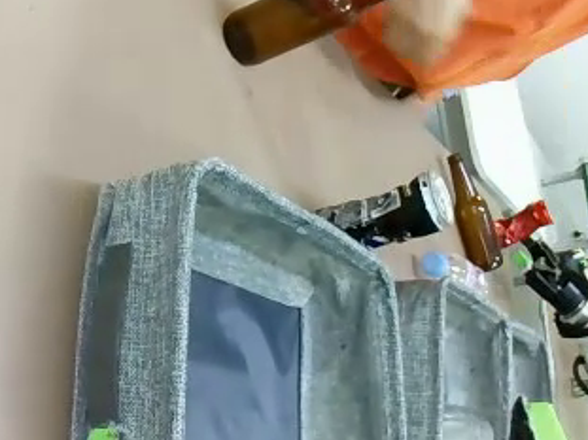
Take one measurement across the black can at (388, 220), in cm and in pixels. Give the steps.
Real span: about 4.3 cm
Edge pixels: (380, 196), (396, 240)
Apparent span = sqrt((396 - 380)^2 + (240 - 196)^2) = 47 px
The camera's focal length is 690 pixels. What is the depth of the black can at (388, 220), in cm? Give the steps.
Depth = focal length * real span / apparent span = 690 * 4.3 / 47 = 63.1 cm
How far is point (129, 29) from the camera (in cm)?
50.8
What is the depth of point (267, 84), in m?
0.658
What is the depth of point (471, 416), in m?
0.803
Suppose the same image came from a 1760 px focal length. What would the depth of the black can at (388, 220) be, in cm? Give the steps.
Depth = focal length * real span / apparent span = 1760 * 4.3 / 47 = 161.0 cm
